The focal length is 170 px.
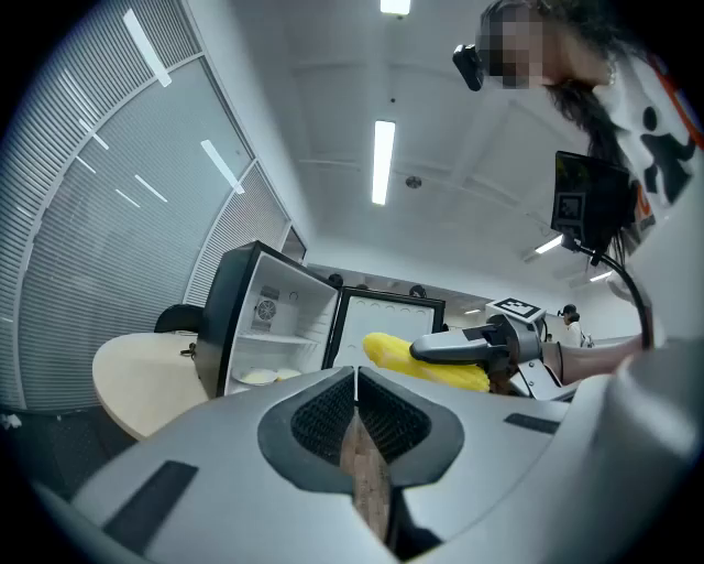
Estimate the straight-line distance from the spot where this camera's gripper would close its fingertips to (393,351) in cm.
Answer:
8.3

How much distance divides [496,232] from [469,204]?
43.61 inches

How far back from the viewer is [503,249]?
3.11m

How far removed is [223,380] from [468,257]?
13.333 feet

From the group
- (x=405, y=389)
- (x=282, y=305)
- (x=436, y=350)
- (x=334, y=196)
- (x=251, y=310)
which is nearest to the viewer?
(x=405, y=389)

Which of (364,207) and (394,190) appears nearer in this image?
(394,190)

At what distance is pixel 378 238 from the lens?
333.6cm

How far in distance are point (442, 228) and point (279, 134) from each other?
343.1 cm

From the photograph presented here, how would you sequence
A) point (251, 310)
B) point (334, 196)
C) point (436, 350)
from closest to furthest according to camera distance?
point (436, 350)
point (251, 310)
point (334, 196)

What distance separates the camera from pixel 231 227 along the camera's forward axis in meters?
1.30

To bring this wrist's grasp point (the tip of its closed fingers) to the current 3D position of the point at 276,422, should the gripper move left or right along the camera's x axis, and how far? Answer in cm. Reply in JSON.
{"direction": "left", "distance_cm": 3.7}

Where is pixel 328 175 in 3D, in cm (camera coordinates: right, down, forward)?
(-45.4, -193.2, 269.8)

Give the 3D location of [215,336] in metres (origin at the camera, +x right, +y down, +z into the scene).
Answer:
(-0.388, 0.153, 0.374)

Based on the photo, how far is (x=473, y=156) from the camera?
6.153ft

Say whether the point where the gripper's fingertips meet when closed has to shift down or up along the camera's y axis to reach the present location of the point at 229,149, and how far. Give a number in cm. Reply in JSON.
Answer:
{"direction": "up", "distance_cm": 119.2}

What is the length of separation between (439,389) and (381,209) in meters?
3.62

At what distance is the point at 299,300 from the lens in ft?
2.52

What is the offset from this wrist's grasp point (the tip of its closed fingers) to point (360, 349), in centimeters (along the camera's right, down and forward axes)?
(1.8, 20.1, 48.5)

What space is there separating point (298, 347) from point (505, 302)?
738mm

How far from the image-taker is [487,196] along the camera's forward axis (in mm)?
2370

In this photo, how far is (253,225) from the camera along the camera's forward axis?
5.240 feet

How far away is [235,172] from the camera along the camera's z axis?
1.16m

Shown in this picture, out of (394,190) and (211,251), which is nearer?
(211,251)

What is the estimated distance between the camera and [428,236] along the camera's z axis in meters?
3.28

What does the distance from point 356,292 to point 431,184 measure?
290.6 centimetres

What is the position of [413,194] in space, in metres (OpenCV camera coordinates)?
(1.123, -1.648, 2.814)
